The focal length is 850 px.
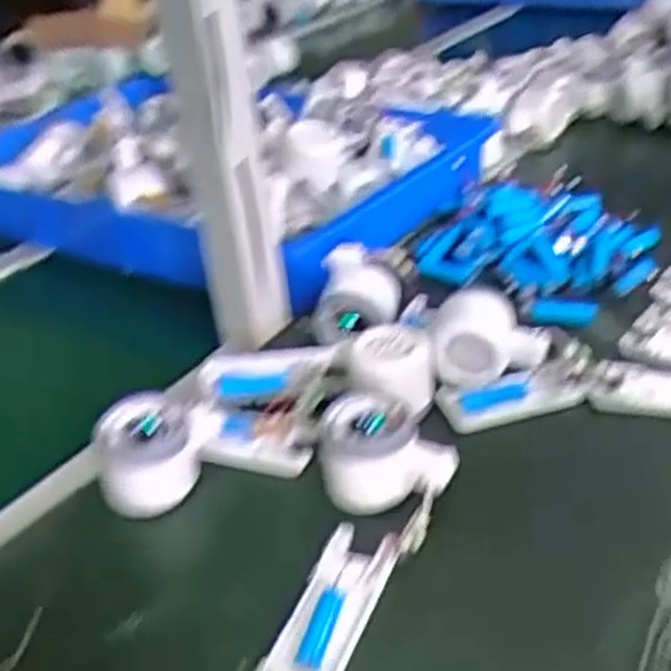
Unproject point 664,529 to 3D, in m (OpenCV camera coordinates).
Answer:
(0.241, 0.142, 0.612)

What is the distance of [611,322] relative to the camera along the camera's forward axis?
2.161 ft

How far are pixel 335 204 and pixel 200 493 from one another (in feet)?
1.219

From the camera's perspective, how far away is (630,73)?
1.091 metres

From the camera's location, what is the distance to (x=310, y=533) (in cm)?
55.8

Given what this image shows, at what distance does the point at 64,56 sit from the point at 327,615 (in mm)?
1332

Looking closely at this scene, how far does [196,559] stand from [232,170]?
10.76 inches

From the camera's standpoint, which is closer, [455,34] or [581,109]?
[581,109]

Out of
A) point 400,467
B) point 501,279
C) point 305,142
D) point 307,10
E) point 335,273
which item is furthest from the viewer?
point 307,10

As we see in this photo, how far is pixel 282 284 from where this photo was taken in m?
0.697

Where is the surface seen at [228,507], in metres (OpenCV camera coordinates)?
(-0.071, 0.114, 0.565)

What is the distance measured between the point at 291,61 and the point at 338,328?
1.017 metres

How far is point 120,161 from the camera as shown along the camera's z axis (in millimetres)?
889

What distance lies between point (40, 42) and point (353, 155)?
108.8cm

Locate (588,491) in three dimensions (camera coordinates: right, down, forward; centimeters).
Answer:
(18.2, 11.2, 60.6)

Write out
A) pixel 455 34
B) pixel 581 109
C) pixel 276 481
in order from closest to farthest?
1. pixel 276 481
2. pixel 581 109
3. pixel 455 34

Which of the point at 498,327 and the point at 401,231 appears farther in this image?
the point at 401,231

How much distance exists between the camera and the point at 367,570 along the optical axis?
18.70 inches

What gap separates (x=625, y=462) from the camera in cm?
59.5

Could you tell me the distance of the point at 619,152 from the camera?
0.995m

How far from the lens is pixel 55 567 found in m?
0.520

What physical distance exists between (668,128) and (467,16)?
0.722m
